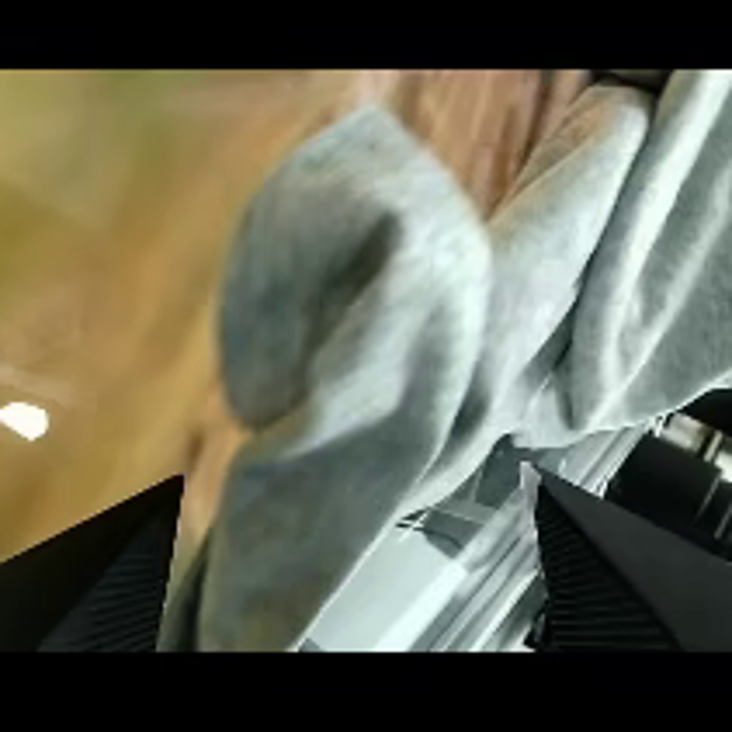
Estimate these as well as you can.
**Question:** which of point <480, 588> and point <456, 560> does the camera see from farther away
**Answer:** point <480, 588>

**Question:** Guess how far point <483, 563> is from the lens. Answer in centimetres. Number only.
**Answer:** 49.3

**Question:** which is nearer, point <615, 494> or point <414, 588>
**Answer:** point <414, 588>

**Question:** What's the depth to point <463, 581> (centimetres)? Number only.
**Answer:** 47.1

**Question:** How far away does point <452, 535> sit from the point where this was shot (centimetres)? Number only.
**Answer:** 42.6

